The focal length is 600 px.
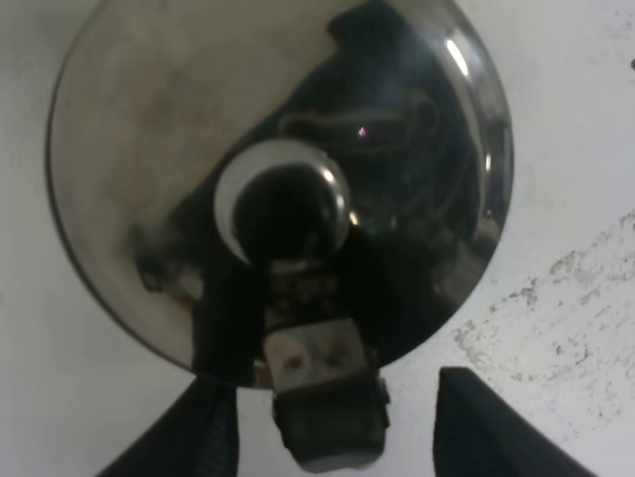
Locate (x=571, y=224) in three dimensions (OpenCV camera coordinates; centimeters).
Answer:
(7.7, -0.6, 18.9)

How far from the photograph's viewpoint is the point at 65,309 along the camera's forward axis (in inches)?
7.54

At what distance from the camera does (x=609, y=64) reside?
0.584 ft

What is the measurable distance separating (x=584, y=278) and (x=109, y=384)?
6.18 inches

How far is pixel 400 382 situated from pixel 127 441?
0.306 feet

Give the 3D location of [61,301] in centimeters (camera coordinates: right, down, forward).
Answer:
(-8.2, 1.8, 19.1)

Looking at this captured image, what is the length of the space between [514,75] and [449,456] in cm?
11.7

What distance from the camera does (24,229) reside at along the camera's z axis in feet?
0.607

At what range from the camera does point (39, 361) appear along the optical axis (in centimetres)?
19.5

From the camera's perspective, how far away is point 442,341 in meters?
0.197

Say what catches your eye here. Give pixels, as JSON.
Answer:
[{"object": "ball-like knob", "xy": [282, 211]}, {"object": "ring handle", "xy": [319, 397]}]

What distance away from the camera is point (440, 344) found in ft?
0.647

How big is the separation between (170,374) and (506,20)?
150mm

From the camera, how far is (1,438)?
0.202 m

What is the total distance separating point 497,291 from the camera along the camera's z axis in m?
0.193
